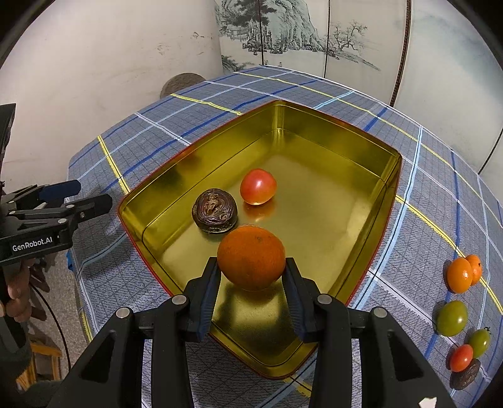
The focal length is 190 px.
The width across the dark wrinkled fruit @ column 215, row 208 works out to 4 cm.
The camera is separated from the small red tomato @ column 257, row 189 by 17 cm.
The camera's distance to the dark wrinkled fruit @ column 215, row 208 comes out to 16 cm.
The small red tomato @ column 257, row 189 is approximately 3 cm in width.
